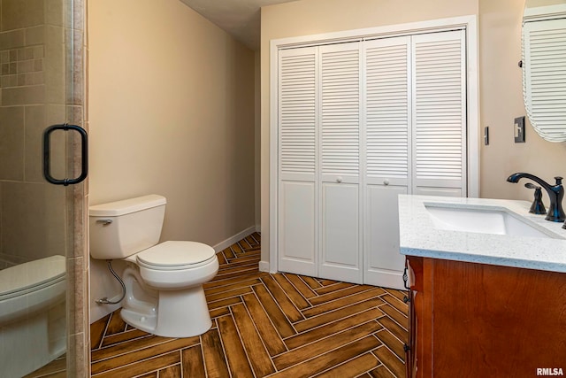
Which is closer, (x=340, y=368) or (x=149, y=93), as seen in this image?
(x=340, y=368)

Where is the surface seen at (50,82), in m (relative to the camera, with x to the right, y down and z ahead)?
(-0.86, -0.39, 1.13)

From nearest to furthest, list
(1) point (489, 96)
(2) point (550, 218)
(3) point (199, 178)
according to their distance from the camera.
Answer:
(2) point (550, 218), (1) point (489, 96), (3) point (199, 178)

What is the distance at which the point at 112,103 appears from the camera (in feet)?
6.55

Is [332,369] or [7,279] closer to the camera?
[7,279]

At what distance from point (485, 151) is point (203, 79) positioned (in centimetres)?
245

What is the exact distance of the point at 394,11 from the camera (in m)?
2.32

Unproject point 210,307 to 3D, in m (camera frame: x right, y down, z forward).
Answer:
(-0.51, 0.82, 2.12)

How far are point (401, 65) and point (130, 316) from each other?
8.54 feet

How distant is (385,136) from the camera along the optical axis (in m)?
2.39

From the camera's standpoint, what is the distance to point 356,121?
246 centimetres

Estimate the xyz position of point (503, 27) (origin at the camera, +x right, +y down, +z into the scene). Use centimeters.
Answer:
(123, -90, 170)

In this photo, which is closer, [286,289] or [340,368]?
[340,368]

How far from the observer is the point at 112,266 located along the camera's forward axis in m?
2.05

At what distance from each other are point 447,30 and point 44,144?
8.34 feet

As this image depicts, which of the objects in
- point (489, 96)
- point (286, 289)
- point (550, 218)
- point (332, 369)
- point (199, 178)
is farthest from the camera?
point (199, 178)

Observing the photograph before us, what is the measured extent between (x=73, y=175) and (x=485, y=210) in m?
1.73

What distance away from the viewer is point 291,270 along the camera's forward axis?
2.72 m

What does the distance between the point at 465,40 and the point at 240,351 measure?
2.53m

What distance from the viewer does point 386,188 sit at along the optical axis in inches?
95.0

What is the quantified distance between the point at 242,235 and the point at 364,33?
2.55 meters

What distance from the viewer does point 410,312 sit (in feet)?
3.88

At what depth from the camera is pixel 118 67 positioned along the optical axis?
2.03m
